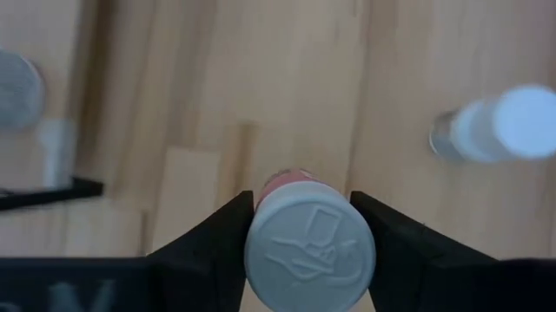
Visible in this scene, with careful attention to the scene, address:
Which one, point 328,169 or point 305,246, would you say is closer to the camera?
point 305,246

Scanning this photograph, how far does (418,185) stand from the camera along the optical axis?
19.7cm

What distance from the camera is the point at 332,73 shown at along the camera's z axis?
204mm

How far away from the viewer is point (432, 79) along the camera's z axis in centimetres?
19.8

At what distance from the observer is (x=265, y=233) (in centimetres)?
8.0

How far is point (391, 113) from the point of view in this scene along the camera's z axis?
0.200m

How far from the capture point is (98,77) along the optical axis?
21.8cm

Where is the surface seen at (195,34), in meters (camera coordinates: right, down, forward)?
(-0.065, -0.095, 0.213)

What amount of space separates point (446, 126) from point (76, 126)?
237 millimetres

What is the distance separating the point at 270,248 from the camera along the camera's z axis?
0.262ft

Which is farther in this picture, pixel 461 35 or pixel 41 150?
pixel 461 35

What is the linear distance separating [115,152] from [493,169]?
27.6 cm

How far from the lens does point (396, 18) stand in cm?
20.1

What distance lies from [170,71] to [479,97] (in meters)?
0.225

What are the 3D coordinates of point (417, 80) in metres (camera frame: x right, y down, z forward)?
(0.098, -0.056, 0.199)

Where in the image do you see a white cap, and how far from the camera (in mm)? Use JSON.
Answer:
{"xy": [309, 247], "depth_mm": 80}

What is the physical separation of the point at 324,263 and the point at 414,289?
0.024m

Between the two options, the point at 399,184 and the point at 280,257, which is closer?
the point at 280,257
